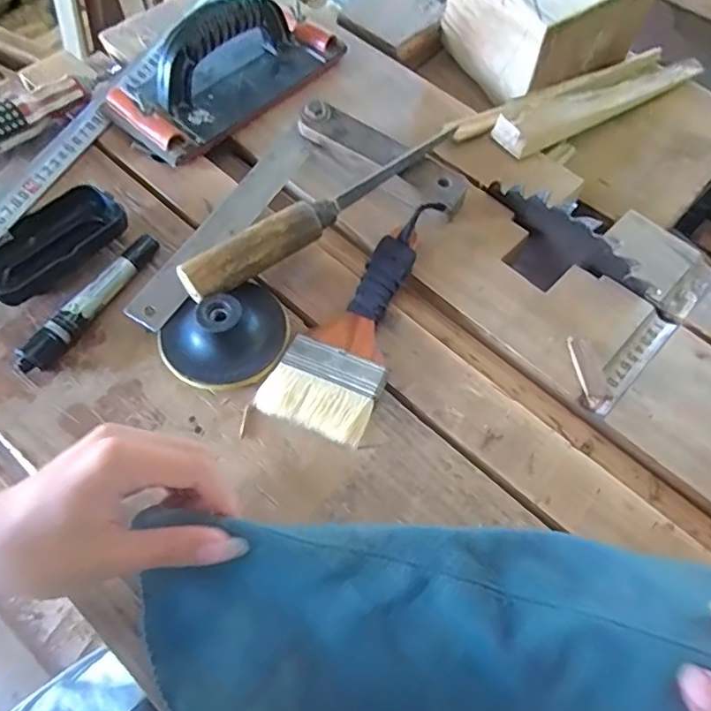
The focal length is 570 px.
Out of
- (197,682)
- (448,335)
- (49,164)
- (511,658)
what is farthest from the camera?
(49,164)

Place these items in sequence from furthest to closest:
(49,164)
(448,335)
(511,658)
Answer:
(49,164) > (448,335) > (511,658)

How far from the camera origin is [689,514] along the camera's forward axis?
0.370m

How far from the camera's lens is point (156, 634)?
0.311 m

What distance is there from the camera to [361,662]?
0.290 meters

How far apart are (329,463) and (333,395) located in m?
0.046

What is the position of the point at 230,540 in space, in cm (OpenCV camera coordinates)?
(-6.4, 9.6, 29.0)

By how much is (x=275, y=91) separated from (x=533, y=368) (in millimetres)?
358

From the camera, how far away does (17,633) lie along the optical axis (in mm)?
1140

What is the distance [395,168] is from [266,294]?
0.147 metres

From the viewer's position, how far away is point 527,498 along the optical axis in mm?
362

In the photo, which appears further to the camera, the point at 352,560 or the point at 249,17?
the point at 249,17

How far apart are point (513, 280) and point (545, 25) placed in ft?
0.789

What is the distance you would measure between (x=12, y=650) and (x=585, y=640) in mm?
1263

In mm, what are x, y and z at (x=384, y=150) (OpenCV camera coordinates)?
(25, -166, 476)

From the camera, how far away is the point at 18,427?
0.385m

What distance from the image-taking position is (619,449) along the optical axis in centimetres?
39.3

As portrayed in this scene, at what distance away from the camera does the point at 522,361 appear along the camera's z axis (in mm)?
415

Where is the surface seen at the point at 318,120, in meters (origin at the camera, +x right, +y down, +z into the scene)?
(-0.029, -0.193, 0.487)

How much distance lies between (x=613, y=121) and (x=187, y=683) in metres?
0.622

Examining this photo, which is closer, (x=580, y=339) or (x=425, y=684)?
(x=425, y=684)

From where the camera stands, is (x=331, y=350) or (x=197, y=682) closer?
(x=197, y=682)

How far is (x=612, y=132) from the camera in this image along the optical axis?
584 mm
